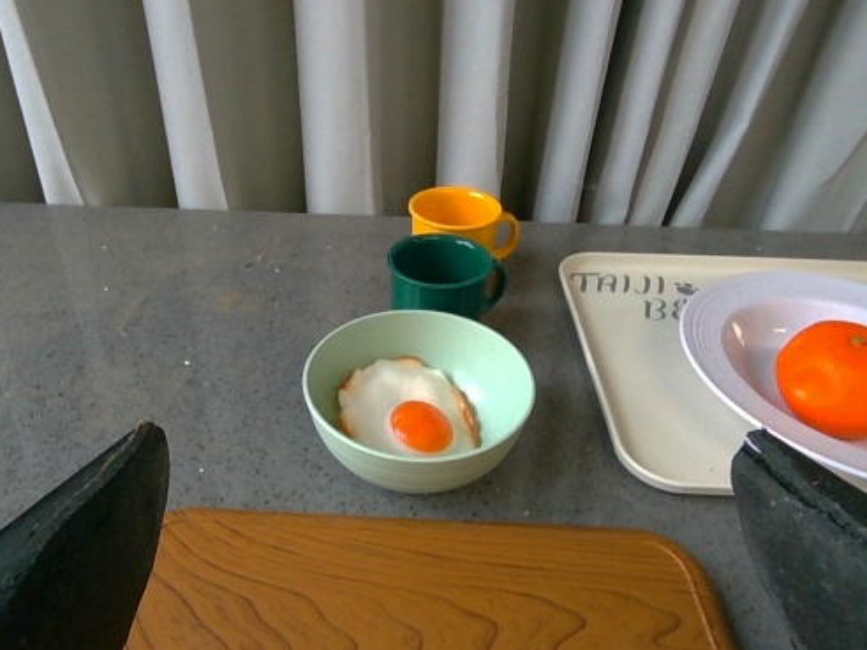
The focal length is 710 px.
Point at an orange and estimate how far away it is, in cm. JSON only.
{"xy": [843, 374], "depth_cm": 40.5}
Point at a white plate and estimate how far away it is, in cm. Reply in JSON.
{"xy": [737, 321], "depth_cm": 51.2}
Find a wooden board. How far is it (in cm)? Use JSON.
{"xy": [270, 612], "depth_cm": 31.6}
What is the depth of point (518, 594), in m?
0.325
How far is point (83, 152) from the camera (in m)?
0.665
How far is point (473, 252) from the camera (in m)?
0.498
